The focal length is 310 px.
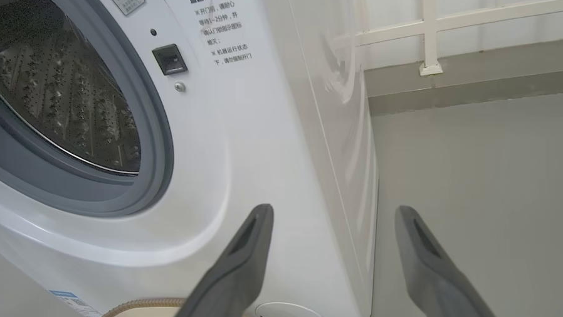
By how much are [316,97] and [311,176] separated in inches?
2.73

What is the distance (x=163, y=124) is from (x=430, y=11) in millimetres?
865

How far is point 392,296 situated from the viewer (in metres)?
0.485

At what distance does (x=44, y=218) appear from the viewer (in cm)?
45.8

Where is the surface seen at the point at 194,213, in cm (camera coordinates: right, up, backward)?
(-9.9, -6.3, -36.9)

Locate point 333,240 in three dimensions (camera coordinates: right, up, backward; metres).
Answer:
(0.052, -0.083, -0.305)

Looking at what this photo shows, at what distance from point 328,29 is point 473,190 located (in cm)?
48.8

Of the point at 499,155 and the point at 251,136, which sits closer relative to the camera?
the point at 251,136

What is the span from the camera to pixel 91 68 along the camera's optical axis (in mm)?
625

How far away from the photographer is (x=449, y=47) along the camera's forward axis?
0.992m

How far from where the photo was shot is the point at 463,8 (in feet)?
2.819

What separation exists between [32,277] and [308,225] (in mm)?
545

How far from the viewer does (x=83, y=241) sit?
0.470 metres

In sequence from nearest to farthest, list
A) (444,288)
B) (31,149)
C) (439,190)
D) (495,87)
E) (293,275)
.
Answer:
(444,288)
(293,275)
(31,149)
(439,190)
(495,87)

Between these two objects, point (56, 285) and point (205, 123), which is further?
point (56, 285)

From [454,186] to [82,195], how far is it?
0.664 m

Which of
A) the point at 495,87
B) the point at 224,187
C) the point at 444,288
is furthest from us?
the point at 495,87

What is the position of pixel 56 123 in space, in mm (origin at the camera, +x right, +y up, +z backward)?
(-370, 57, -556)

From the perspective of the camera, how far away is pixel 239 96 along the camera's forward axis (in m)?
0.234

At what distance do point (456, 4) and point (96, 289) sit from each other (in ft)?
3.632

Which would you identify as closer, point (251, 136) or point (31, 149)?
point (251, 136)

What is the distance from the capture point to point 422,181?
2.225 ft

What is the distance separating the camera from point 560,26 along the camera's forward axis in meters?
0.855
